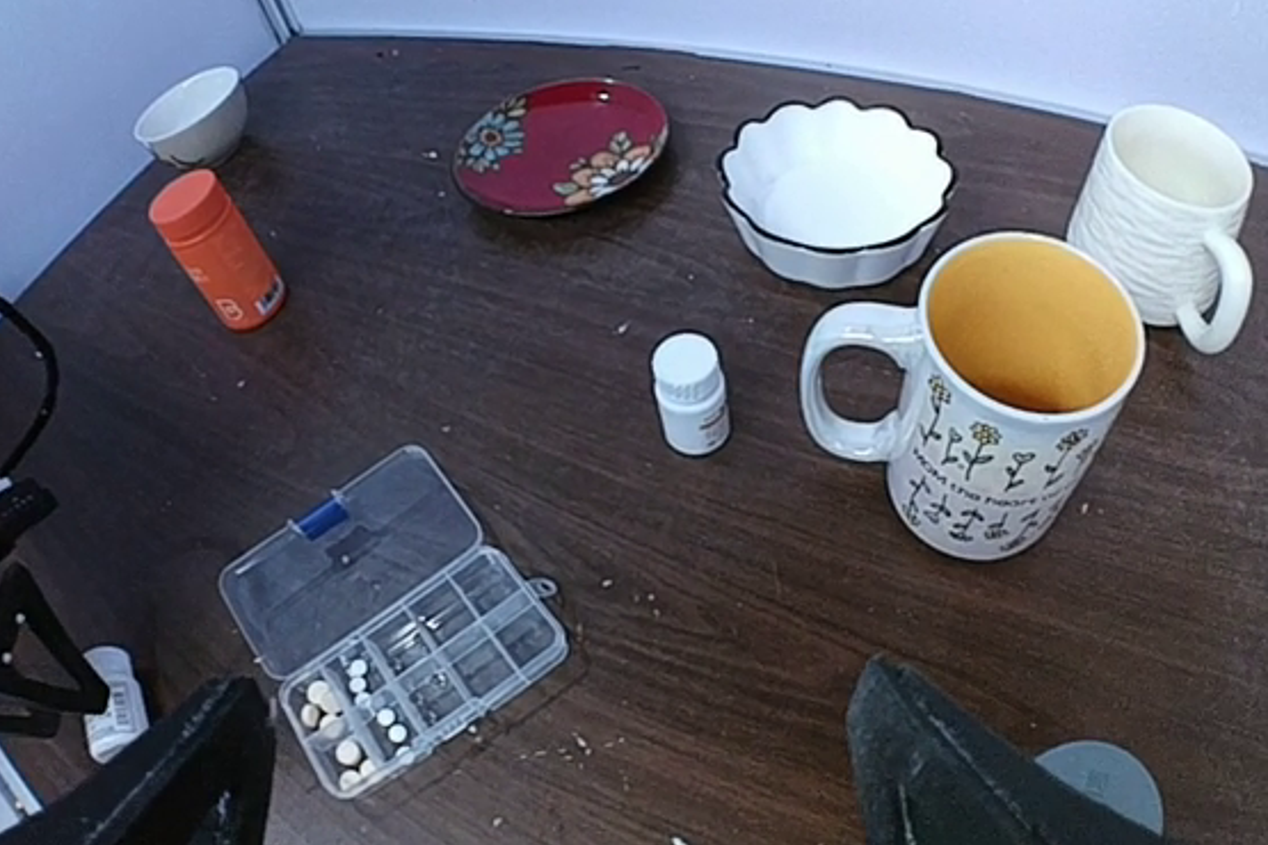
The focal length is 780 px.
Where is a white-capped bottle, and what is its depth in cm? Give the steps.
Position in the image: (686, 359)
Edge pixels: (656, 401), (725, 387)
Size in pixels = √((725 - 656)² + (401 - 387)²) = 70 px
Actual size ≈ 3.2 cm
Distance from the camera = focal length · actual size / size in pixels = 780 · 3.2 / 70 = 35.7 cm
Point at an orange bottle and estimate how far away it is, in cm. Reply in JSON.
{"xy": [195, 213], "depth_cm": 44.5}
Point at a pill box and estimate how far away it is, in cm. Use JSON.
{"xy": [382, 590], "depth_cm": 35.0}
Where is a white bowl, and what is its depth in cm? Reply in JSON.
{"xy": [839, 188], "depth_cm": 45.1}
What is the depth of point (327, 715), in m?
0.32
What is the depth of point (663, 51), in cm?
63.2
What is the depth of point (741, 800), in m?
0.26
